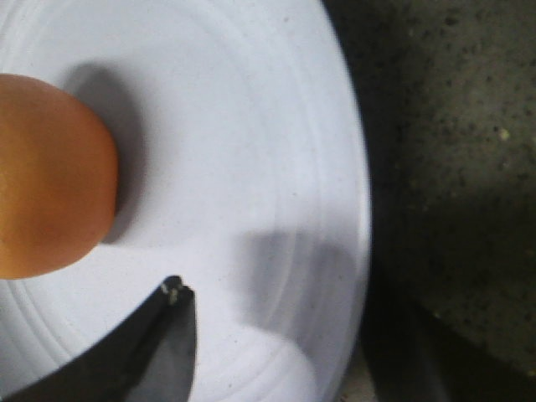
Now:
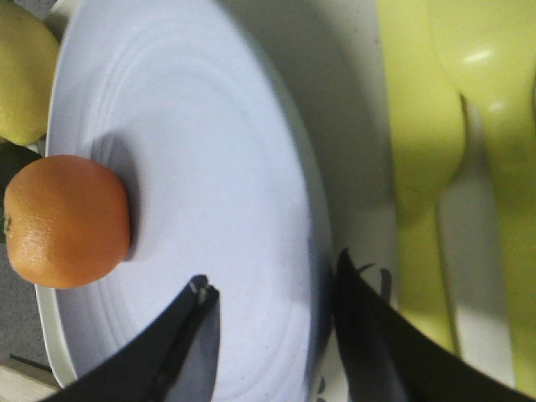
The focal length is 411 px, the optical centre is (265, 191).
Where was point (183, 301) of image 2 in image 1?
on the gripper
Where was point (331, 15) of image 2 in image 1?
out of view
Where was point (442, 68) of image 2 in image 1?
out of view
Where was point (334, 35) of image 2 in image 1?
out of view
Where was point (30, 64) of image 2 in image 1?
out of view
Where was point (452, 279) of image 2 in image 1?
out of view
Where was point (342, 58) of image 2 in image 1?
out of view
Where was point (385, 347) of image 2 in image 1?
on the gripper
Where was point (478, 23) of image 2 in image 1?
out of view
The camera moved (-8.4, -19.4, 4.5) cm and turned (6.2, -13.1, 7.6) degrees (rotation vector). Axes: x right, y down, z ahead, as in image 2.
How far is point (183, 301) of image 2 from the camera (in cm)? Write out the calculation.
Same point in image 1: it moves with the camera, so can't triangulate
Depth ≈ 9.6 cm
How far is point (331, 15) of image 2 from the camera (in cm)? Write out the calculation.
Same point in image 1: out of view, so can't triangulate
Depth ≈ 14.6 cm
